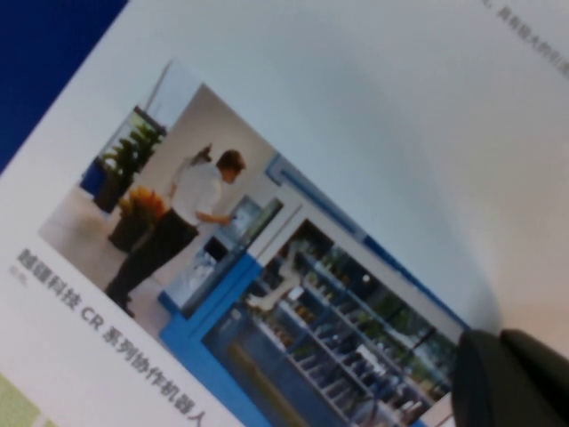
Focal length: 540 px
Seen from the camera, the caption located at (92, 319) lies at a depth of 5.6 inches.
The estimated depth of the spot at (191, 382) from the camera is 5.5 inches.
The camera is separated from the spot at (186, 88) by 5.2 inches.
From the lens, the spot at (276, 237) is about 5.2 inches away.
